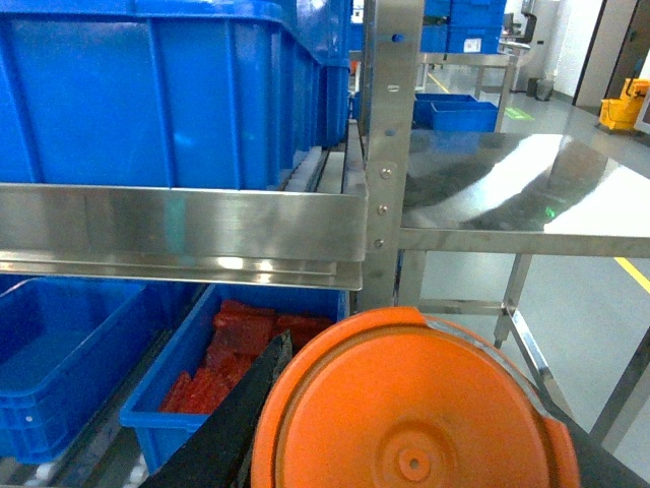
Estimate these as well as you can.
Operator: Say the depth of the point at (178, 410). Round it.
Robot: 0.72 metres.
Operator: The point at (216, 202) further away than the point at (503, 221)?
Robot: Nope.
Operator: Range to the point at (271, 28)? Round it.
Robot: 0.35 metres.
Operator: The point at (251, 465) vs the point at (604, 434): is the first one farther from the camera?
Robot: Nope.
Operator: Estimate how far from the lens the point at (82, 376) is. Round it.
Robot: 0.80 metres.
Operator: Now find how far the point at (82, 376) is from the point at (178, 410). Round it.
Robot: 0.23 metres.
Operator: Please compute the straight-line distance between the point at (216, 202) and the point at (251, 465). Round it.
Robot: 0.34 metres.
